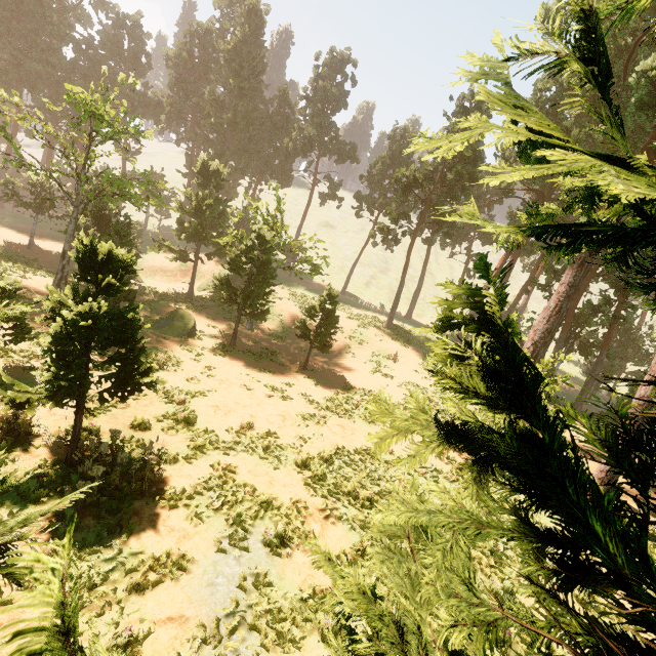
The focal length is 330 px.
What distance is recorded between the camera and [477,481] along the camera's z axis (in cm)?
204

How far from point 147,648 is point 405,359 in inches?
996

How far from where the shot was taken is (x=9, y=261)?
25844 millimetres

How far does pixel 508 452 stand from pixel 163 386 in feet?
50.9

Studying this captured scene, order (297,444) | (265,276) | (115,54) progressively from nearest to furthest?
1. (297,444)
2. (265,276)
3. (115,54)

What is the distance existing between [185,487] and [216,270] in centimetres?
3392

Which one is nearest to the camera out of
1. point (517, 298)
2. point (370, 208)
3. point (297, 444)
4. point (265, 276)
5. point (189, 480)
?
point (189, 480)

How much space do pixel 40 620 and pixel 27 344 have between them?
61.2ft

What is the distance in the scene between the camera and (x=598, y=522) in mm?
1720

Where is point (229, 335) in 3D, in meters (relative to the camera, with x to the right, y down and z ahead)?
(-7.82, 0.61, 25.94)

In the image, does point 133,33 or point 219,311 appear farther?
point 133,33

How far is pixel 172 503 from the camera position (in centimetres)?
850

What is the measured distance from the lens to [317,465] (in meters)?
11.8

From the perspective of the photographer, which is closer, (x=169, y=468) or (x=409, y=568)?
(x=409, y=568)

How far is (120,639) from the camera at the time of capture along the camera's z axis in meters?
5.31

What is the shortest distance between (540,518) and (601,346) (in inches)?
946

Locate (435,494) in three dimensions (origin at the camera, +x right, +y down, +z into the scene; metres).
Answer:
(0.68, 1.05, 2.08)

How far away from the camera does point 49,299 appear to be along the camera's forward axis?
26.0 ft

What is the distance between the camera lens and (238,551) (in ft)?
25.4

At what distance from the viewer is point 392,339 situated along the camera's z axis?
103ft

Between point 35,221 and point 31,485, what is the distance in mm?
32527

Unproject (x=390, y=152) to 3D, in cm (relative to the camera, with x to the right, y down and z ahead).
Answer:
(799, -2264, 4225)

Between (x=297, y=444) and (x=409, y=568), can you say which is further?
(x=297, y=444)
